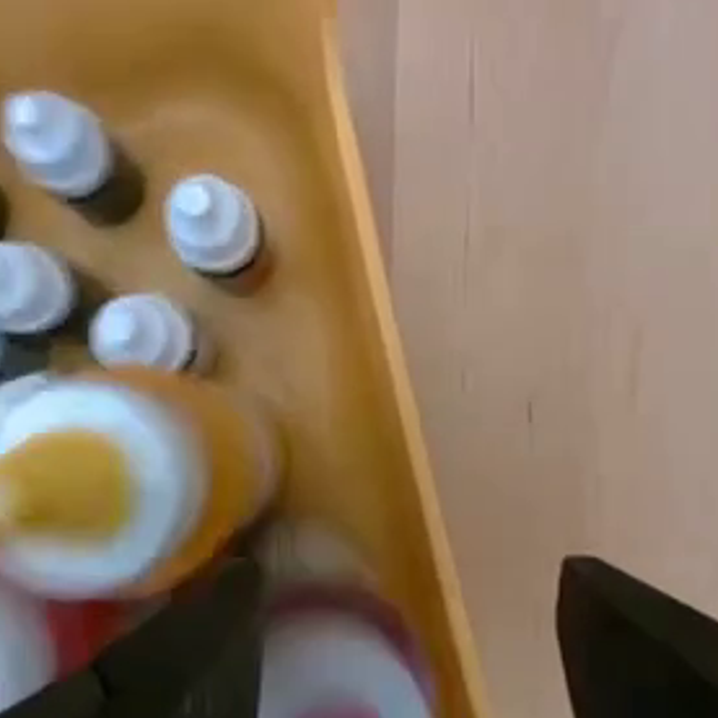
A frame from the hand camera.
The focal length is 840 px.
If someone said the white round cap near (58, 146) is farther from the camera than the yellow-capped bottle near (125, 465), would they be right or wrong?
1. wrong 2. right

2. right

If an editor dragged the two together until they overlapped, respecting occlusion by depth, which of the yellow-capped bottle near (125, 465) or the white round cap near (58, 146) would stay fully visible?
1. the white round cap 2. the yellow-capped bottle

2. the yellow-capped bottle

